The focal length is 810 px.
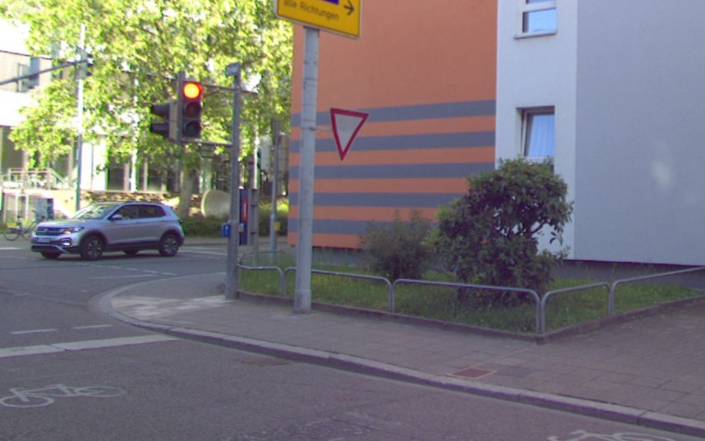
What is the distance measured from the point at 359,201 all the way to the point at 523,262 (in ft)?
23.8

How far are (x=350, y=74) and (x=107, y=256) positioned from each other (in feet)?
31.6

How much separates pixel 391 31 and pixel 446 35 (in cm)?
137

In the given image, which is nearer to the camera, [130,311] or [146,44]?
[130,311]

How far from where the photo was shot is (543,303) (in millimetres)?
9950

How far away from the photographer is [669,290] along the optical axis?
35.9ft

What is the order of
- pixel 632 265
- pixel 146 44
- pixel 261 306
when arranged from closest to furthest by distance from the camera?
pixel 261 306, pixel 632 265, pixel 146 44

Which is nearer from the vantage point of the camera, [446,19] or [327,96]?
[446,19]

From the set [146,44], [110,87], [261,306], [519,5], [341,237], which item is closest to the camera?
[261,306]

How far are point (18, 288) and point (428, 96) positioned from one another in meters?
8.14

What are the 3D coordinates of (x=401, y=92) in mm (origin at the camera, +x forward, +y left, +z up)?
(16080, -999, 2493)

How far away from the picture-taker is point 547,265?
9.87 metres

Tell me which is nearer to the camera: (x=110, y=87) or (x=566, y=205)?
(x=566, y=205)

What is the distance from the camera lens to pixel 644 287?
11.1 meters

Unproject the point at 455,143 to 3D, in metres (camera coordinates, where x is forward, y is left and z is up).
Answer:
(15.20, -1.97, 1.41)

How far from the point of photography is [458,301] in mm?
10191

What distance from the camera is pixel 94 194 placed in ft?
146

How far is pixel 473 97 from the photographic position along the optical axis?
587 inches

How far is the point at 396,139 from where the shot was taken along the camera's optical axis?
53.0 ft

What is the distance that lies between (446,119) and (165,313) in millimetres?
6207

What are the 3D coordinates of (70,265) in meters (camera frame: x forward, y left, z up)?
(21.79, 6.86, -1.05)

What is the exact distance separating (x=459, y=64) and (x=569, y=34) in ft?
7.75

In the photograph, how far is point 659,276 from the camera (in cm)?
1042
